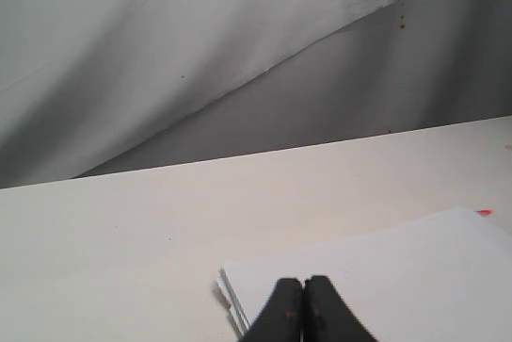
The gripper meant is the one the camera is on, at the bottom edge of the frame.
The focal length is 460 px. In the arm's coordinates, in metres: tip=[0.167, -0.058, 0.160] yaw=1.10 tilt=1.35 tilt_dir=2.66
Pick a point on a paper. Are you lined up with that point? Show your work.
Paper: pixel (423, 293)
Going straight down, the gripper lands: below the image
Offset right in the image ≈ 0.120 m
Offset up in the image ≈ 0.233 m
Image right, in the arm's axes = (cos(yaw), sin(yaw)) = (cos(1.10), sin(1.10)) = (0.454, 0.891)
Image up, in the arm's axes = (-sin(yaw), cos(yaw)) = (-0.891, 0.454)
Move = offset right * image right + offset up * image up = 0.120 * (0.454, 0.891) + 0.233 * (-0.891, 0.454) = (-0.153, 0.213) m
Goal = tip + move = (0.167, -0.058) + (-0.153, 0.213) = (0.014, 0.155) m
Length of the move = sqrt((-0.153)^2 + 0.213^2) = 0.262 m
Lined up (within 0.02 m)? 0.262 >= 0.02, so no
